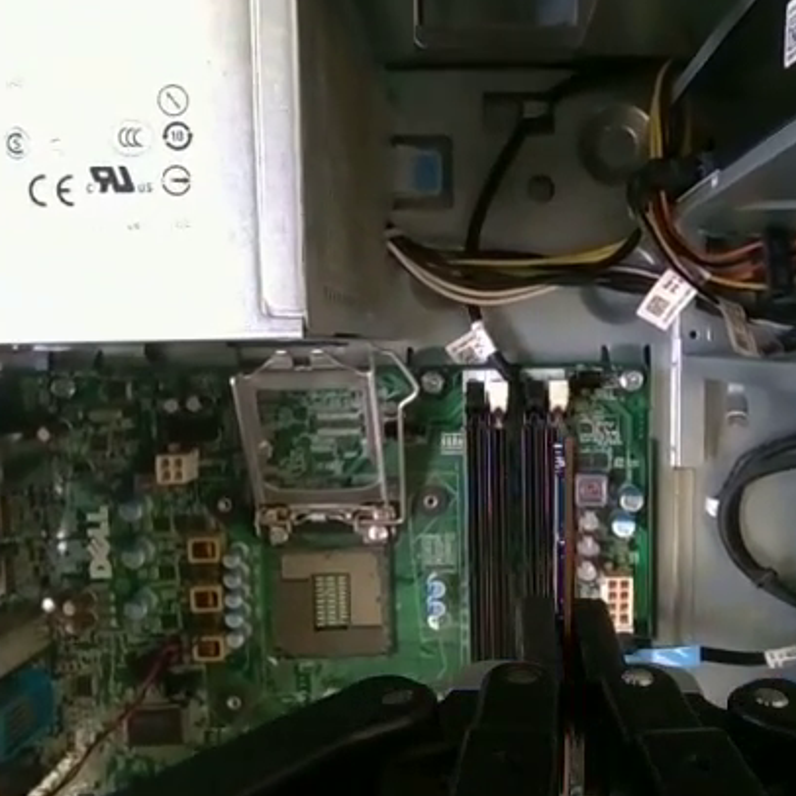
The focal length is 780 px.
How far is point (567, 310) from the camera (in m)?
0.29
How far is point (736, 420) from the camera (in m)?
0.30
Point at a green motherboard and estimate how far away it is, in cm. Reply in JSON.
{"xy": [240, 602], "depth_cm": 27.7}
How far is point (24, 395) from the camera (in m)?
0.27
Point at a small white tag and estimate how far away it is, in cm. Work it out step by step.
Location: (671, 293)
Edges: (649, 321), (683, 278)
Apparent span = sqrt((683 - 649)^2 + (321 - 278)^2) = 55 px
Physical span ≈ 1.8 cm
Distance = focal length * physical span / apparent span = 780 * 1.8 / 55 = 25.5 cm
